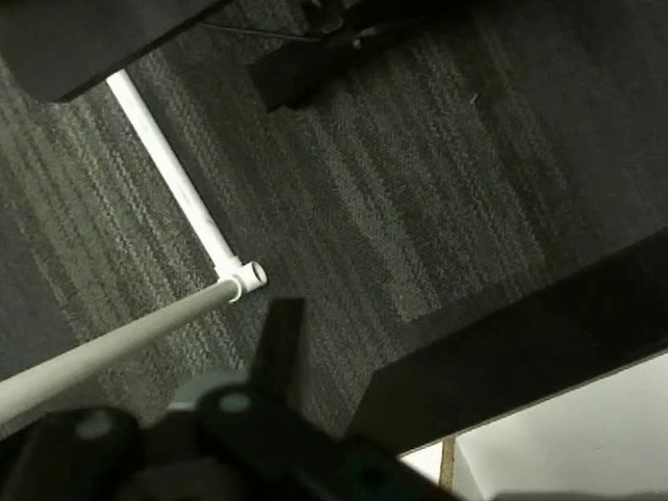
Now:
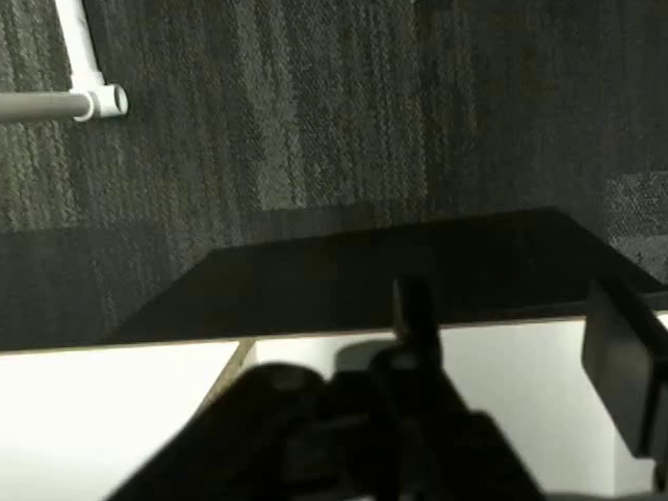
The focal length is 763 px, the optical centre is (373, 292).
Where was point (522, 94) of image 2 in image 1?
[598, 141]
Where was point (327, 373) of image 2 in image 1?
[528, 445]
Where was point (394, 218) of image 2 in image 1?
[523, 289]
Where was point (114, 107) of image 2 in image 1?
[256, 280]
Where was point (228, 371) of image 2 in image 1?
[445, 469]
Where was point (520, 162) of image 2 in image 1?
[619, 200]
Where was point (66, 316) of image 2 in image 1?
hidden
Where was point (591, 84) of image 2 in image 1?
[657, 110]
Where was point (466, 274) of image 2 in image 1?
[610, 319]
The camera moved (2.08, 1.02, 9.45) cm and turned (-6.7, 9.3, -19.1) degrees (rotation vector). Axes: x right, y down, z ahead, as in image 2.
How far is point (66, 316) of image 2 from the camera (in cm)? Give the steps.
Match in image 1: hidden, so can't triangulate
Depth by eye ≈ 113.8 cm
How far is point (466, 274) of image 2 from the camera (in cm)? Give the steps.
Match in image 1: (610, 319)
Lens distortion: small
Without the rotation = (610, 319) rotated by (6.7, -9.3, 19.1) degrees = (475, 285)
Disparity in y = 285 − 274 = 11 px
Pixels from centre = 285 − 292 = -7 px
Depth = (focal length × move down − pixels from centre × move ahead) ÷ disparity = (763 × 1.02 − (-7) × 9.45) ÷ 11 = (778.26 − (-66.15)) ÷ 11 = 844.41 ÷ 11 = 76.8 cm
